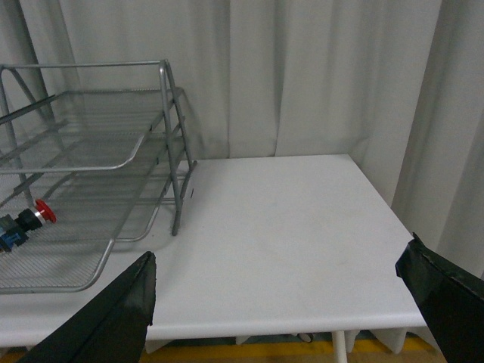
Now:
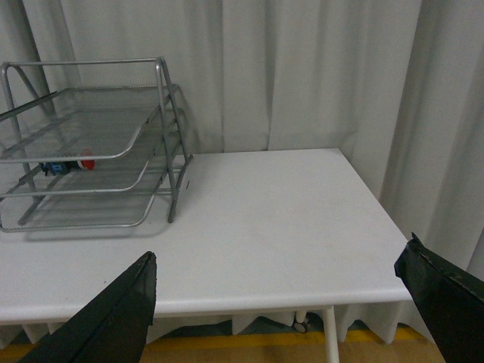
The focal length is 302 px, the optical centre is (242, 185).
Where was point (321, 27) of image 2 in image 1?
[333, 28]
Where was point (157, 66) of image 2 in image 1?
[161, 70]
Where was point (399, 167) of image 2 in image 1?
[411, 174]
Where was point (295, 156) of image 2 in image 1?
[303, 162]
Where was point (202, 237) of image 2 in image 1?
[208, 251]
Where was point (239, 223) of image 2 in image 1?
[247, 236]
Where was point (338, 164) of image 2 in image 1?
[348, 171]
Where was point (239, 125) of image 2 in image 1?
[245, 130]
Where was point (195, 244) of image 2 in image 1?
[201, 260]
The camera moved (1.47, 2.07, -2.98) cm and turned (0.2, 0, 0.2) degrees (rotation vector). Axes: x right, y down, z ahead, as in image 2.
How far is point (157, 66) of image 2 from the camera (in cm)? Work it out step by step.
Match in image 1: (161, 70)
Lens distortion: small
Corrected for the turn = (161, 70) rotated by (-0.2, 0, -0.2) degrees = (161, 71)
Disparity in y = 71 - 66 = 5 px, too small to triangulate
Estimated depth ~ 50.8 cm
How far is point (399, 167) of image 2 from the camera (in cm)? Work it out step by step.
Match in image 1: (411, 174)
Lens distortion: small
Corrected for the turn = (411, 174) rotated by (-0.2, 0, -0.2) degrees = (411, 174)
Disparity in x = 411 - 399 = 12 px
Pixels from centre = 411 - 242 = 169 px
Depth = (focal length * move right - pixels from centre * move ahead) / disparity = (302 * 1.47 - 169 * (-2.98)) / 12 = (443.94 - (-503.62)) / 12 = 947.56 / 12 = 79.0 cm
